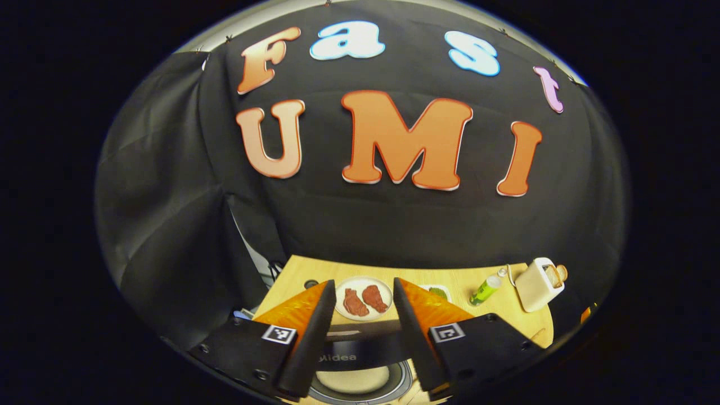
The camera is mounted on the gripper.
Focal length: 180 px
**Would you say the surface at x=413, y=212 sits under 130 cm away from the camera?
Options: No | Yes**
Yes

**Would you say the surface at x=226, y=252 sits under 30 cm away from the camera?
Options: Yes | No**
No

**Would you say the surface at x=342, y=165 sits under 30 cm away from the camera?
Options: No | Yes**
No

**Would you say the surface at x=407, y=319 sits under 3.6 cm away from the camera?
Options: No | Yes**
No

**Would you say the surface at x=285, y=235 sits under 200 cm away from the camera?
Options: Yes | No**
Yes

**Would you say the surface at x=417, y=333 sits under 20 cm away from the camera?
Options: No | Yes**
Yes

